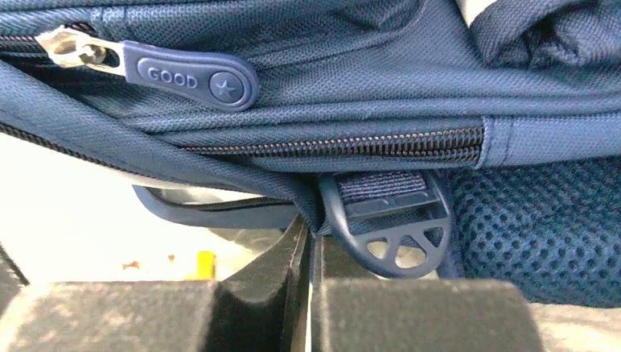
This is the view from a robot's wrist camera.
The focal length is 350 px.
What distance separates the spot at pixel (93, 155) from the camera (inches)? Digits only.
3.6

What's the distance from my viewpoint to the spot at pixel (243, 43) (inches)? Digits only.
3.3

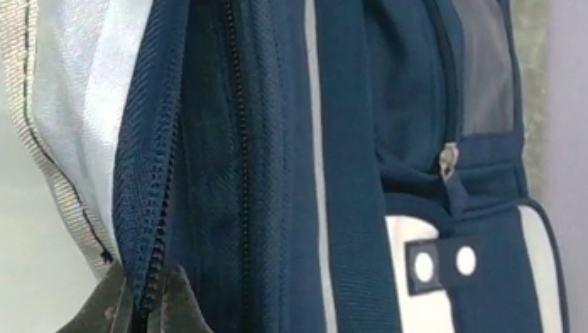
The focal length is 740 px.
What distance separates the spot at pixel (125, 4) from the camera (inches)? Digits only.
5.9

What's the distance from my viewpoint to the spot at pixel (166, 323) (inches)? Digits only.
4.1

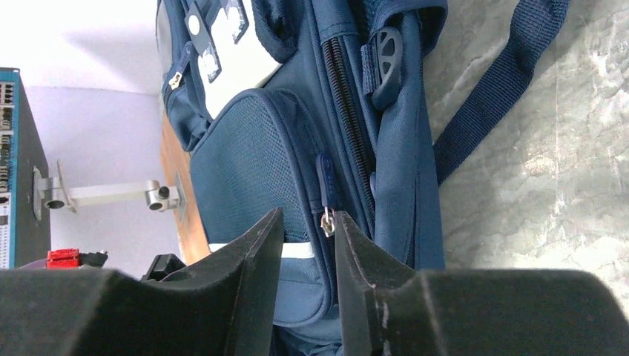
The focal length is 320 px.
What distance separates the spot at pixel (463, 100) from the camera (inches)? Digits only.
7.5

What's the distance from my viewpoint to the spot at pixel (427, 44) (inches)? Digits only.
6.8

